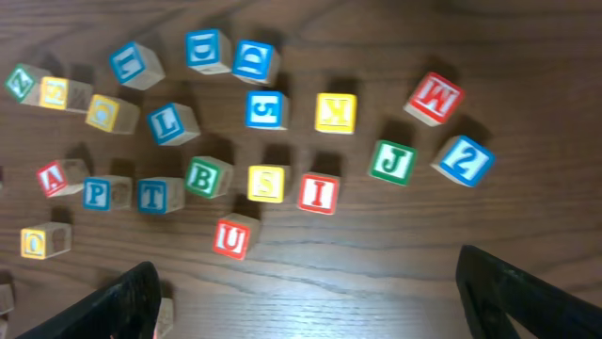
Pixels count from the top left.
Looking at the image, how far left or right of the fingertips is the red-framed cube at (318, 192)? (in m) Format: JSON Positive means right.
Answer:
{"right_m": 0.016}
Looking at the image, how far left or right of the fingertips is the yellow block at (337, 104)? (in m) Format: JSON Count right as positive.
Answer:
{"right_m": 0.030}
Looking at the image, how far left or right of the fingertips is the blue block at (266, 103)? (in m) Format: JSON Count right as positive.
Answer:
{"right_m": -0.028}
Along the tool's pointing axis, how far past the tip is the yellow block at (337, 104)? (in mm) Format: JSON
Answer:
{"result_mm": 174}
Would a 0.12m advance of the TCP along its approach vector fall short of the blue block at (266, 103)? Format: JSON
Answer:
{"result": true}
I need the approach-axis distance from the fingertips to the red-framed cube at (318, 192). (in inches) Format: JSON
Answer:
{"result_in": 5.9}
